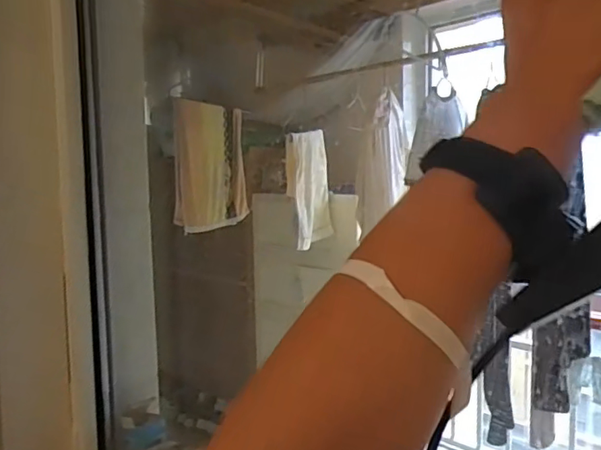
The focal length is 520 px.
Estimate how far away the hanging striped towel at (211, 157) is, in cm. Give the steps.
Endpoints: (205, 102), (206, 232)
Physical size ≈ 38.7 cm
Apparent size = √((206 − 205)² + (232 − 102)²) = 130 px
Distance = focal length × physical size ÷ apparent size = 520 × 38.7 ÷ 130 = 154.8 cm
